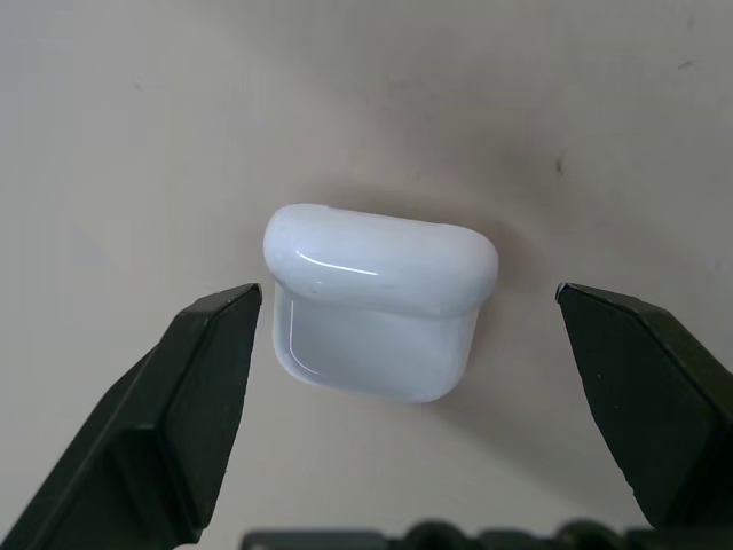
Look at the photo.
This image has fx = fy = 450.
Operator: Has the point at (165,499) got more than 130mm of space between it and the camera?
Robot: nope
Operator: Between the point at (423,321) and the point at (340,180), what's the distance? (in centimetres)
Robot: about 4.2cm
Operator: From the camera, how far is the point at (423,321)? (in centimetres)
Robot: about 9.2cm
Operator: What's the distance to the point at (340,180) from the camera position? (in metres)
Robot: about 0.111m
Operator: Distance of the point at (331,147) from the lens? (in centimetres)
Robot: about 11.0cm
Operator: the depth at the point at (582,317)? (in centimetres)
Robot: about 9.2cm
